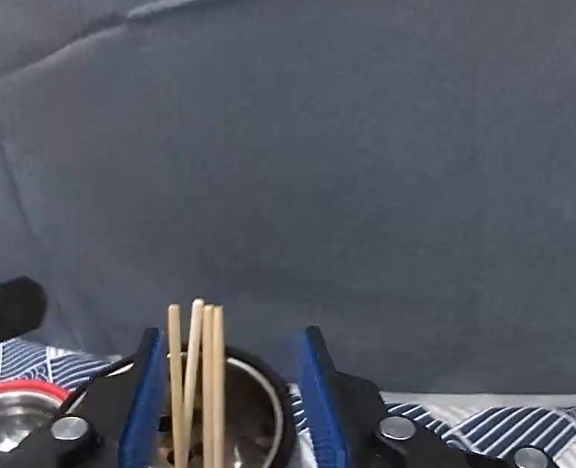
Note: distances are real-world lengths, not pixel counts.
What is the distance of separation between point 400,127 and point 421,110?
0.02 metres

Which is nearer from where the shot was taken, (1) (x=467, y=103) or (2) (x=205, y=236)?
(1) (x=467, y=103)

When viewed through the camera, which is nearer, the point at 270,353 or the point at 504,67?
the point at 504,67

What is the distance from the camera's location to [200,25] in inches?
10.10

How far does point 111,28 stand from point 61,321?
331 millimetres

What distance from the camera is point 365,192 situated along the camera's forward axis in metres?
0.28

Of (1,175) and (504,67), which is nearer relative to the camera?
(504,67)

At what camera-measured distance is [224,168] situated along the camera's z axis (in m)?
0.30

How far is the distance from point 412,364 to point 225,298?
0.511 feet

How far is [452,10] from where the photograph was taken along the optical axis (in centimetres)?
21.2

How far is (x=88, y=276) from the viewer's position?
40.5cm

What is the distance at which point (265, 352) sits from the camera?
0.38m

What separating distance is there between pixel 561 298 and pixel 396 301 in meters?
0.12

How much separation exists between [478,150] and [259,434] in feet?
0.62

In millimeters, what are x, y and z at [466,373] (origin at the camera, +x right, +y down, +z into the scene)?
(139, 105, 325)

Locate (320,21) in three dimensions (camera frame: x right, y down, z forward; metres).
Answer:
(0.021, -0.117, 0.236)

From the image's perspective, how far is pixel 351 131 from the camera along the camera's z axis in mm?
264

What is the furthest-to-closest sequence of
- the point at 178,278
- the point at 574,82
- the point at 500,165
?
the point at 178,278, the point at 500,165, the point at 574,82

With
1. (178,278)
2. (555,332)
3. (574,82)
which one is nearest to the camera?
(574,82)

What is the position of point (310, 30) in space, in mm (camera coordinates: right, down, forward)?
(15, -113, 241)

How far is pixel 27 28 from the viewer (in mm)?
292

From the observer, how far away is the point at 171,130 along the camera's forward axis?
300mm
